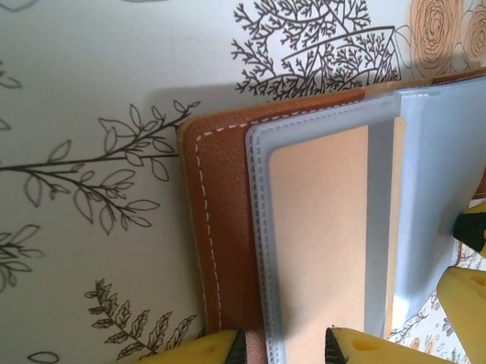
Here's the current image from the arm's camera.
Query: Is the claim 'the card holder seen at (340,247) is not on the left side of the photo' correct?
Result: yes
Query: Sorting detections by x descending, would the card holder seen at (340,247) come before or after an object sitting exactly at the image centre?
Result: before
